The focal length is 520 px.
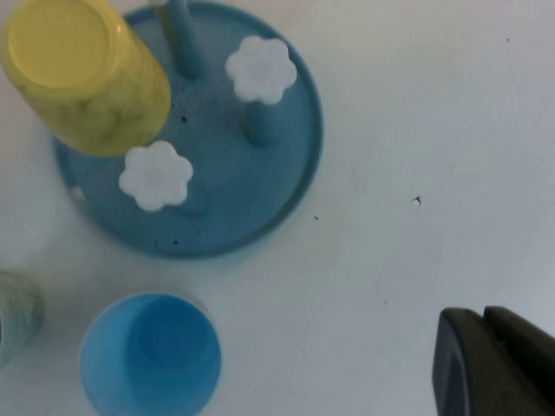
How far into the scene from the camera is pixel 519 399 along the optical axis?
0.08 m

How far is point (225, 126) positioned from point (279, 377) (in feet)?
0.63

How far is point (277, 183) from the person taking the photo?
0.40 metres

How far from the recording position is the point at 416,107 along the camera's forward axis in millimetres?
412

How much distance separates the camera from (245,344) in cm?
38.4

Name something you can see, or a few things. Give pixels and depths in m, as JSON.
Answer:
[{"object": "yellow cup", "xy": [88, 73], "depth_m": 0.243}]

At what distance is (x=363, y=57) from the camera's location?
0.42 metres

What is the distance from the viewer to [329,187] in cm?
40.1

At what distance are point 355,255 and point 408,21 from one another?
19.3 cm

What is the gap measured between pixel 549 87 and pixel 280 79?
0.27m

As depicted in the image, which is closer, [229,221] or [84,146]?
[84,146]

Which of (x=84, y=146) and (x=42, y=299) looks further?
(x=42, y=299)

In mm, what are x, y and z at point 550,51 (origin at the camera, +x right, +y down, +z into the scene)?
(221, -131, 423)

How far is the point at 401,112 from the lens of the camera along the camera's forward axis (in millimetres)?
412

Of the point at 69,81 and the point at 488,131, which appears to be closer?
the point at 69,81

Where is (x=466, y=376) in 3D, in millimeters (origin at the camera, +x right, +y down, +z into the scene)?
(31, 26, 84)

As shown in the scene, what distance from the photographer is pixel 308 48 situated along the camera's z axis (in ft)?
1.36

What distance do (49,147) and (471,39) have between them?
33.9 cm
